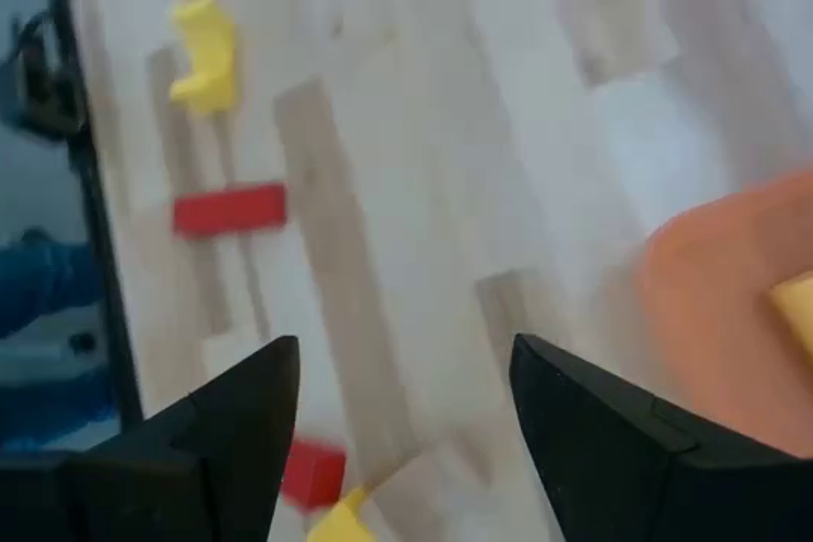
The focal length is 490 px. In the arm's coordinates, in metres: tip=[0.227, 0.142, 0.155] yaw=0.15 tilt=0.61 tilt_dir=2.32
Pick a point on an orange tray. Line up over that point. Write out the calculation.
Orange tray: at (741, 243)
Going straight down, the gripper lands at: (495, 347)
Error right in the image ~ 0.116 m
Error up in the image ~ 0.050 m
Image right, in the arm's axes = (cos(yaw), sin(yaw)) = (cos(0.15), sin(0.15)) = (0.989, 0.149)
Image up, in the arm's axes = (-sin(yaw), cos(yaw)) = (-0.149, 0.989)
Move = error right * image right + error up * image up = 0.116 * (0.989, 0.149) + 0.050 * (-0.149, 0.989) = (0.107, 0.067) m
Target = tip + move = (0.227, 0.142) + (0.107, 0.067) = (0.334, 0.209) m
Distance to move = sqrt(0.107**2 + 0.067**2) = 0.126 m
Lined up already (within 0.02 m)? 0.126 >= 0.02, so no
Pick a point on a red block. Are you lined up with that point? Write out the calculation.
Red block: at (240, 210)
Going straight down, the gripper lands at: (495, 347)
Error right in the image ~ -0.148 m
Error up in the image ~ 0.084 m
Image right, in the arm's axes = (cos(yaw), sin(yaw)) = (cos(0.15), sin(0.15)) = (0.989, 0.149)
Image up, in the arm's axes = (-sin(yaw), cos(yaw)) = (-0.149, 0.989)
Move = error right * image right + error up * image up = -0.148 * (0.989, 0.149) + 0.084 * (-0.149, 0.989) = (-0.159, 0.061) m
Target = tip + move = (0.227, 0.142) + (-0.159, 0.061) = (0.068, 0.203) m
Distance to move = sqrt((-0.159)**2 + 0.061**2) = 0.170 m
Lined up (within 0.02 m)? 0.170 >= 0.02, so no
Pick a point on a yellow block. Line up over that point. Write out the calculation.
Yellow block: at (207, 89)
Going straight down, the gripper lands at: (495, 347)
Error right in the image ~ -0.165 m
Error up in the image ~ 0.158 m
Image right, in the arm's axes = (cos(yaw), sin(yaw)) = (cos(0.15), sin(0.15)) = (0.989, 0.149)
Image up, in the arm's axes = (-sin(yaw), cos(yaw)) = (-0.149, 0.989)
Move = error right * image right + error up * image up = -0.165 * (0.989, 0.149) + 0.158 * (-0.149, 0.989) = (-0.187, 0.132) m
Target = tip + move = (0.227, 0.142) + (-0.187, 0.132) = (0.040, 0.274) m
Distance to move = sqrt((-0.187)**2 + 0.132**2) = 0.229 m
Lined up already (within 0.02 m)? 0.229 >= 0.02, so no
